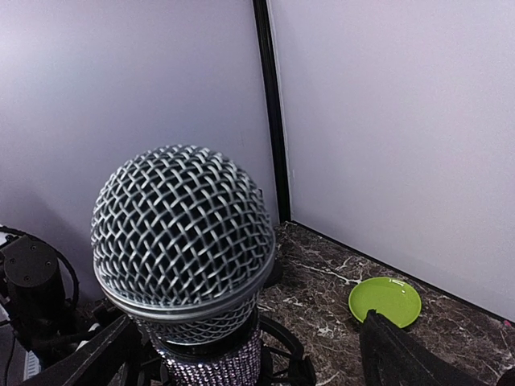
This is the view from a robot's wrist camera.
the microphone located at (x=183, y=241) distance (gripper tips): 0.06 meters.
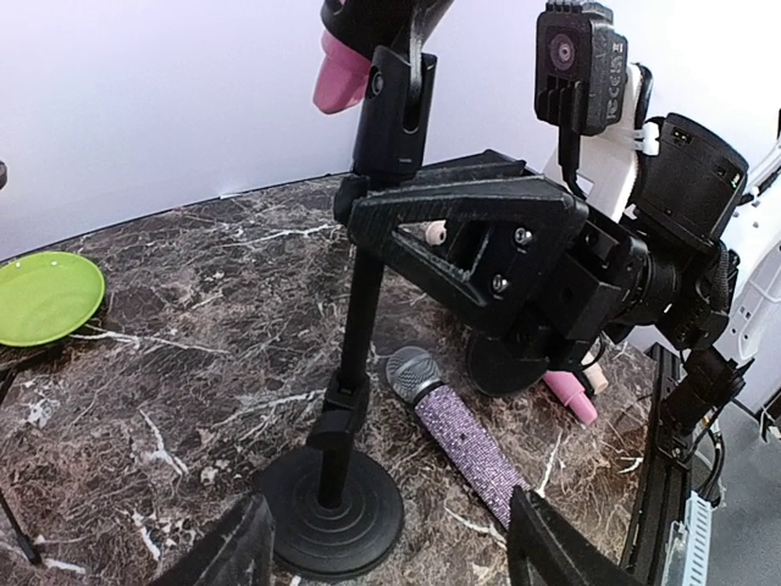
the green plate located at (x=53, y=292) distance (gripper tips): 0.44 meters.
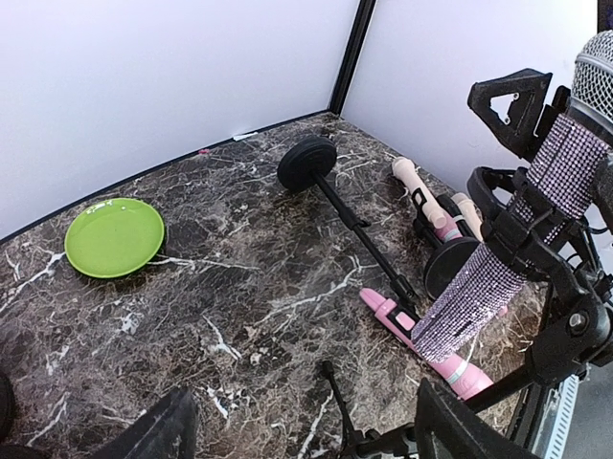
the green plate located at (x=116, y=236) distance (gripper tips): 0.43 meters.
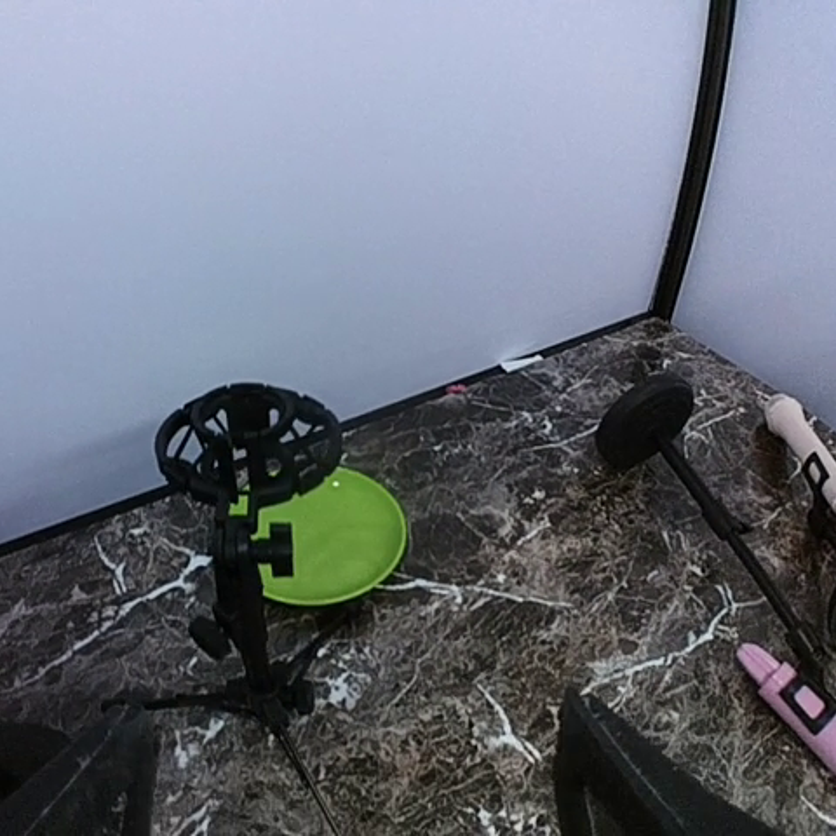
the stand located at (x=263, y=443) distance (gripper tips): 0.21 meters.
